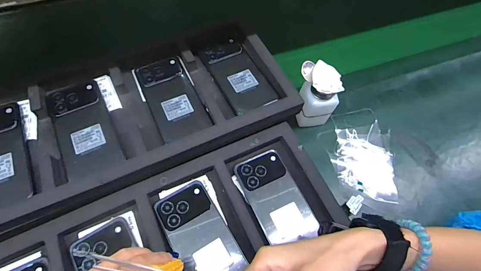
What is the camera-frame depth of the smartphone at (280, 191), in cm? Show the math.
Edge pixels: (249, 158), (297, 240)
Actual size across the view ≈ 13.7 cm
Apparent size = √((297 − 249)² + (240 − 158)²) = 95 px
Focal length ≈ 280 px
Distance from the camera = focal length × actual size ÷ apparent size = 280 × 13.7 ÷ 95 = 40.4 cm
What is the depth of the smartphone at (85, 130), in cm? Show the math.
Edge pixels: (66, 86), (95, 172)
Actual size across the view ≈ 12.7 cm
Apparent size = √((95 − 66)² + (172 − 86)²) = 91 px
Distance from the camera = focal length × actual size ÷ apparent size = 280 × 12.7 ÷ 91 = 39.1 cm
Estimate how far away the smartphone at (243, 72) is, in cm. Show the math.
Edge pixels: (218, 44), (259, 107)
Actual size across the view ≈ 12.2 cm
Apparent size = √((259 − 218)² + (107 − 44)²) = 75 px
Distance from the camera = focal length × actual size ÷ apparent size = 280 × 12.2 ÷ 75 = 45.5 cm
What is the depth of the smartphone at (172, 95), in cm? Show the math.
Edge pixels: (153, 62), (190, 134)
Actual size across the view ≈ 12.3 cm
Apparent size = √((190 − 153)² + (134 − 62)²) = 81 px
Distance from the camera = focal length × actual size ÷ apparent size = 280 × 12.3 ÷ 81 = 42.5 cm
